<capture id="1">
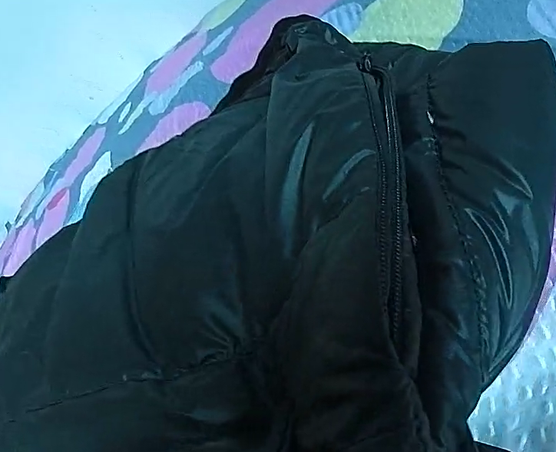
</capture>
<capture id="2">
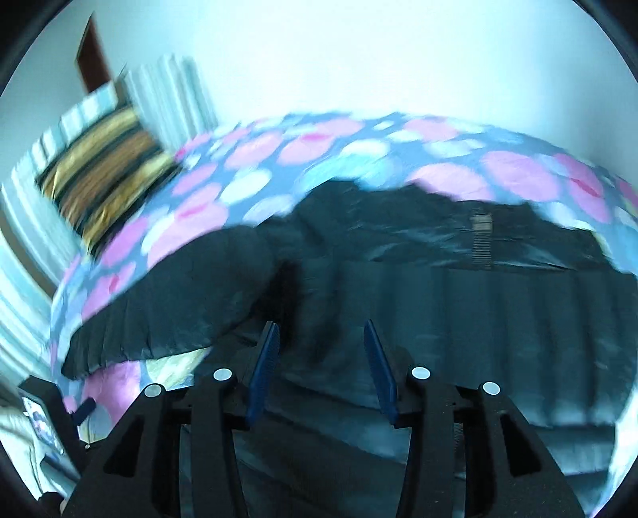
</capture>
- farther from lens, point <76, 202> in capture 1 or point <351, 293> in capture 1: point <76, 202> in capture 1
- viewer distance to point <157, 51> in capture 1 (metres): 0.71
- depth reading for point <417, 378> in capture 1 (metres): 0.09
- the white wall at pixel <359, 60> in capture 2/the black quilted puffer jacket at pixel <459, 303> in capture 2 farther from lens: white wall
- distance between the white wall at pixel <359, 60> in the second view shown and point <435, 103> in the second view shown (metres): 0.23
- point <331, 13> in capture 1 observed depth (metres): 0.34
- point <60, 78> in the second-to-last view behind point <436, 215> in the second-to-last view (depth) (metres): 0.65
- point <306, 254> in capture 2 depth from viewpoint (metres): 0.27
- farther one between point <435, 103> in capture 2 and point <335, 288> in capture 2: point <435, 103> in capture 2
